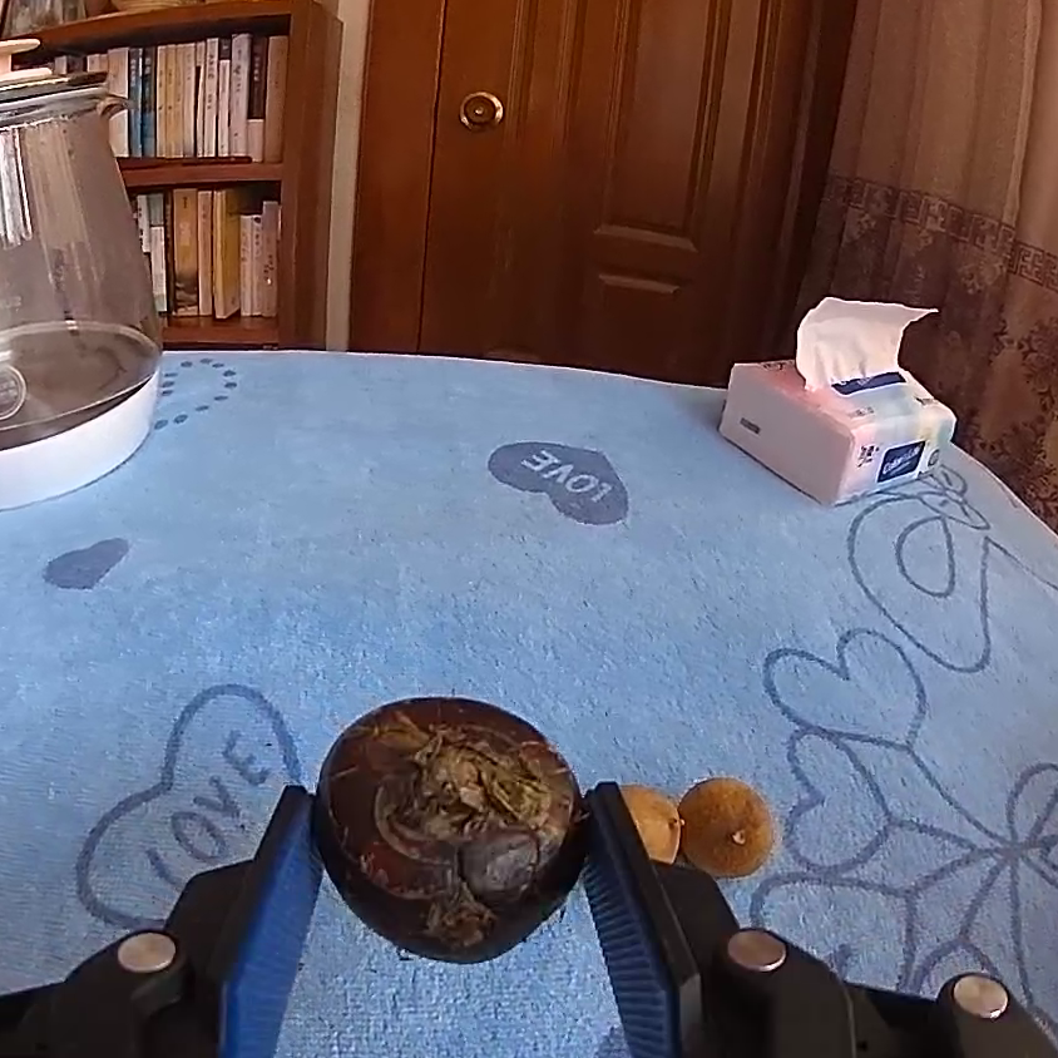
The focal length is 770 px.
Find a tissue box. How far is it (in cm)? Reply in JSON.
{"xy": [845, 438], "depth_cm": 34.7}
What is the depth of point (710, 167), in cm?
113.0
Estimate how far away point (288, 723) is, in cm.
21.9
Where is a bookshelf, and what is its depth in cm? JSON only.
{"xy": [302, 178], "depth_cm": 103.1}
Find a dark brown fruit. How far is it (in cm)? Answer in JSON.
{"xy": [448, 840], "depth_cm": 10.4}
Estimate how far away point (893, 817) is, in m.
0.205
